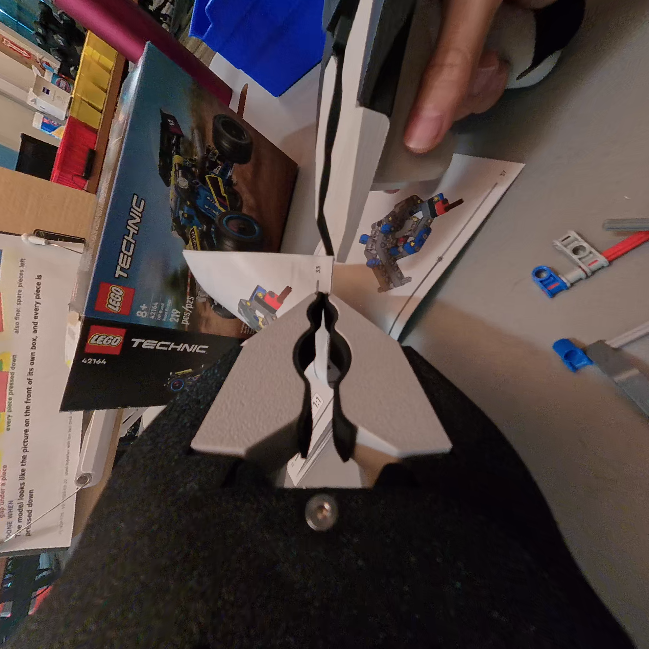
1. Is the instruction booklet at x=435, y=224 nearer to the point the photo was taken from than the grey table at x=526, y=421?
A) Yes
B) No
B
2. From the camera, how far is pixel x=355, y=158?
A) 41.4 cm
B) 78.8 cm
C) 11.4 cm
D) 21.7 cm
C
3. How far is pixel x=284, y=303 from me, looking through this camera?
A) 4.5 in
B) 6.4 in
B
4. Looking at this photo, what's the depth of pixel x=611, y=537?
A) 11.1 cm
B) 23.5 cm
A
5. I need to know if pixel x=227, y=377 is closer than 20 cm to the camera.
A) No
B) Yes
B
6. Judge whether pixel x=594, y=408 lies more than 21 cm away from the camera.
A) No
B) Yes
A
